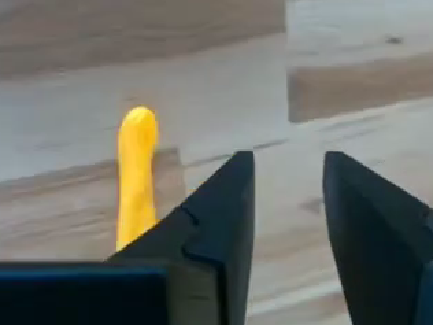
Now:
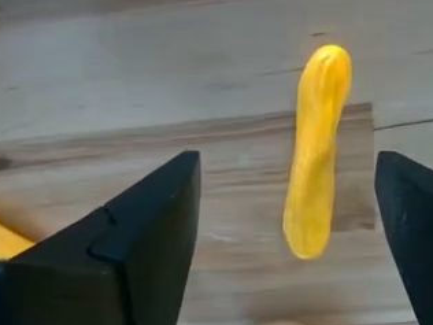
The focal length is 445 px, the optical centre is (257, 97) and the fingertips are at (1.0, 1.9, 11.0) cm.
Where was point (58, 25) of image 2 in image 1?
out of view
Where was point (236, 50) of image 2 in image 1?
[64, 115]
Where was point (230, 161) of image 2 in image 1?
[68, 206]
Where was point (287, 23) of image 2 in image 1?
[104, 92]
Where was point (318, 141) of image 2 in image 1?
[138, 181]
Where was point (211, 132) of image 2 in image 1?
[48, 183]
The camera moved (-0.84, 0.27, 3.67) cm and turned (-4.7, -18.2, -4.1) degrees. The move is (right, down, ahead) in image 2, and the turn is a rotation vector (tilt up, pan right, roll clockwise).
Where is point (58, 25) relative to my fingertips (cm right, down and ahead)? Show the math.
In image 1: out of view, so can't triangulate
Depth by eye ≈ 10.9 cm
Right of the camera = (x − centre x) × depth / focal length = (58 − 257) × 10.9 / 445 = -4.9 cm
Down from the camera = (y − centre y) × depth / focal length = (25 − 97) × 10.9 / 445 = -1.8 cm
Offset = (right, down, depth) − fingertips = (-4.9, -1.8, 10.9) − (1.0, 1.9, 11.0) = (-5.9, -3.7, -0.1) cm
Between the fingers? no
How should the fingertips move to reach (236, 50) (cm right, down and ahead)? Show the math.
In image 1: (64, 115)
Lens distortion: small, but the parallax is too slight for a reliable depth
Depth by eye ≈ 10.9 cm
Right of the camera = (x − centre x) × depth / focal length = (236 − 257) × 10.9 / 445 = -0.5 cm
Down from the camera = (y − centre y) × depth / focal length = (50 − 97) × 10.9 / 445 = -1.2 cm
Offset = (right, down, depth) − fingertips = (-0.5, -1.2, 10.9) − (1.0, 1.9, 11.0) = (-1.5, -3.1, -0.1) cm
Between the fingers? no
